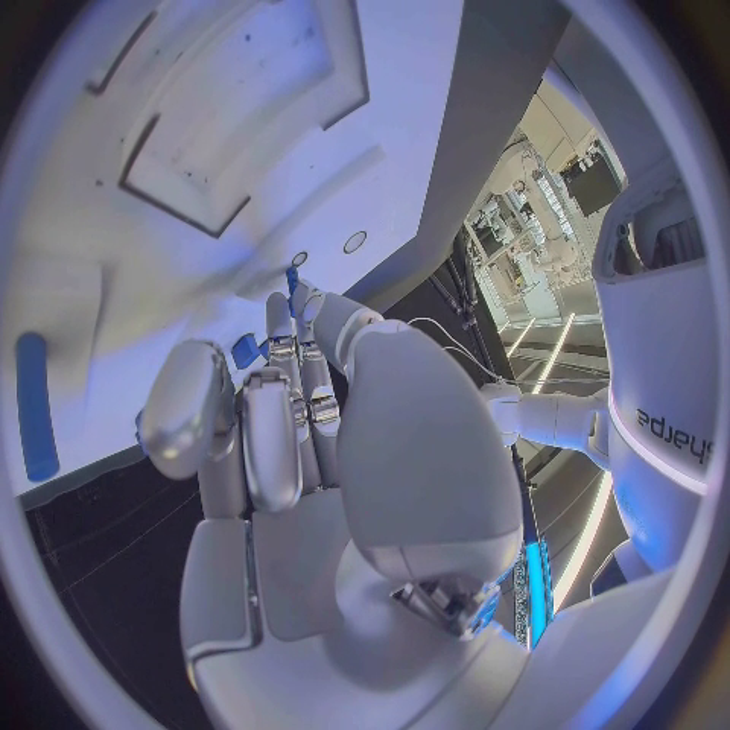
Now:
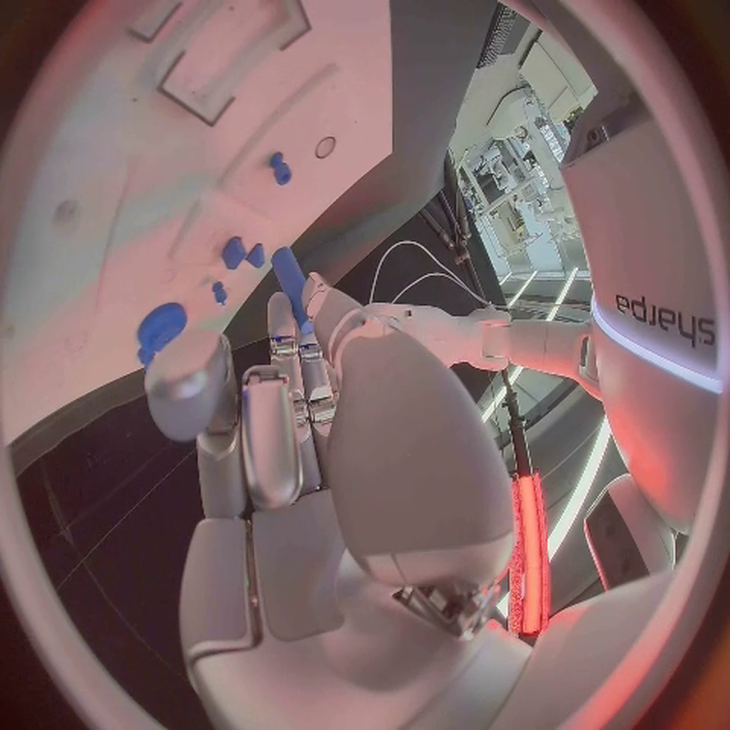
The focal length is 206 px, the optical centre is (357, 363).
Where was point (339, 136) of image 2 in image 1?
[371, 229]
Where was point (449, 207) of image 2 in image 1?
[457, 273]
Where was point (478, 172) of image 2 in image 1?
[476, 226]
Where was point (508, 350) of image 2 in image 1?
[519, 426]
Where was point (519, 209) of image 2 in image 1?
[517, 260]
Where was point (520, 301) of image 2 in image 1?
[519, 350]
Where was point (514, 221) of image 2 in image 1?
[512, 272]
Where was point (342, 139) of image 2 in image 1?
[373, 231]
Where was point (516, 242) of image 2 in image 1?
[514, 292]
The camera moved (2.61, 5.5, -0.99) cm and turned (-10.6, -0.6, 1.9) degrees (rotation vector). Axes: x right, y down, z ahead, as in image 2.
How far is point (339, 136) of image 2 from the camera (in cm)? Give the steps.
Same point in image 1: (371, 229)
Lens distortion: too large to triangulate
Estimated depth ≈ 15.1 cm
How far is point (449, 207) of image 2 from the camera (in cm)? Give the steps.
Same point in image 1: (457, 273)
Lens distortion: too large to triangulate
Estimated depth ≈ 61.9 cm
